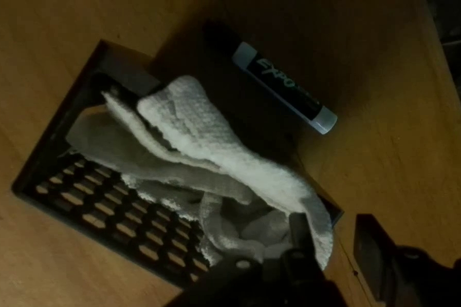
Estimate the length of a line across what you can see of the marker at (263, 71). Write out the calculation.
Actual span ≈ 12.1 cm
Endpoints: (205, 24), (332, 127)
Span in the image = √((332 − 205)² + (127 − 24)²) = 164 px
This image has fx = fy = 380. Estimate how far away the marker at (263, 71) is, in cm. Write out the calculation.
Distance from the camera = focal length × actual span ÷ span in the image = 380 × 12.1 ÷ 164 = 28.0 cm
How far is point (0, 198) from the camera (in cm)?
29.5
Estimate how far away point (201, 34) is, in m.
0.281
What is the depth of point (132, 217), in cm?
21.5
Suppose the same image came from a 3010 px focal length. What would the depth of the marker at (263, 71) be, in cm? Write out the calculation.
Distance from the camera = focal length × actual span ÷ span in the image = 3010 × 12.1 ÷ 164 = 222.1 cm
